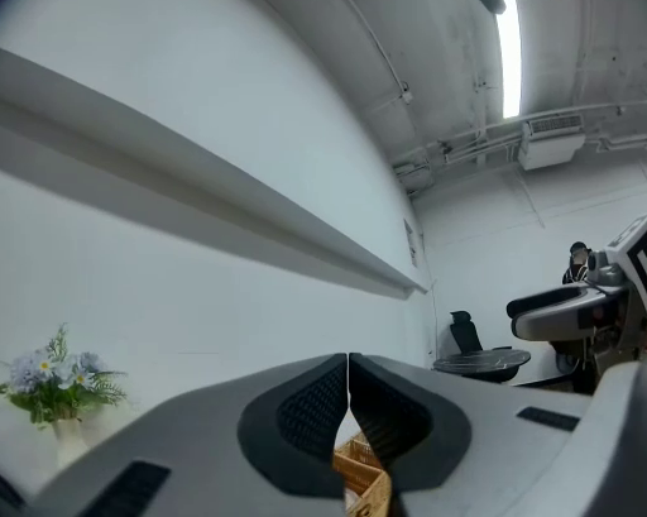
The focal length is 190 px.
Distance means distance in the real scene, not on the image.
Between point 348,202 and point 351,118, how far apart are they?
3.609ft

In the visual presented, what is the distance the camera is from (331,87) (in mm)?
1250

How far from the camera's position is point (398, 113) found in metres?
1.667

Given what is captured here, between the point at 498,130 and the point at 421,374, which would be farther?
the point at 498,130

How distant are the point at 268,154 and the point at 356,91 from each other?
1.706 metres

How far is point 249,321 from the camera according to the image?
54.4cm

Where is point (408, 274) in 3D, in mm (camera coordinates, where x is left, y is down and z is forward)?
(-755, 146, 1586)

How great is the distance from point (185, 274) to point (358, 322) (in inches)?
34.15

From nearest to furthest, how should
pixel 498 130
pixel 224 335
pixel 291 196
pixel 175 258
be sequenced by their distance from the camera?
pixel 175 258 < pixel 224 335 < pixel 291 196 < pixel 498 130

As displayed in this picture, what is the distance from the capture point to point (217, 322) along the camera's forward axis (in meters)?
0.470

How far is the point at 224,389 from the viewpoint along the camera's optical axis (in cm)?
6.7

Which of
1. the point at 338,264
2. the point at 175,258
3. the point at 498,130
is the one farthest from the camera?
the point at 498,130

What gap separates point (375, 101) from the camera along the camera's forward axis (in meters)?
1.580

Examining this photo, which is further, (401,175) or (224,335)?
(401,175)

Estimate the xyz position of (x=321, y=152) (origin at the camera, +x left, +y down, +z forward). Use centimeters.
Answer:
(1.5, -49.0, 81.8)

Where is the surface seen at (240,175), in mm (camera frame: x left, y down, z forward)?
(216, -215, 458)

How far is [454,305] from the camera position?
2.136 m

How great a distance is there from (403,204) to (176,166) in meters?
2.357

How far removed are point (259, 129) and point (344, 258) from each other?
744 millimetres

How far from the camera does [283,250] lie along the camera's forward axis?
724 mm

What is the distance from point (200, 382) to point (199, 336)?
0.114 m

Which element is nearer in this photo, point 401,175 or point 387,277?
point 387,277

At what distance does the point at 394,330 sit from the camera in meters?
1.460
